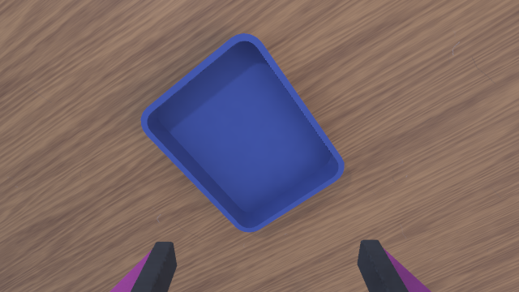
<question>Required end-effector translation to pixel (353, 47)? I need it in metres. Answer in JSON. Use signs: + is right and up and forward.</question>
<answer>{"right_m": 0.081, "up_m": 0.081, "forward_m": 0.163}</answer>
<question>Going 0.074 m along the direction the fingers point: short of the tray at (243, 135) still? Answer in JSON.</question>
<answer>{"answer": true}</answer>
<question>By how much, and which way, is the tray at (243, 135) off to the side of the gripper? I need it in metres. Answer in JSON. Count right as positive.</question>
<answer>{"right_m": -0.019}</answer>
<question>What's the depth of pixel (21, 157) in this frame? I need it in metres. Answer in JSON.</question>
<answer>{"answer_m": 0.266}</answer>
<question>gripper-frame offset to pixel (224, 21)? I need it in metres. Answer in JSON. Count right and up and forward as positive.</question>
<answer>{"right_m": -0.034, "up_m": 0.102, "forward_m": 0.159}</answer>
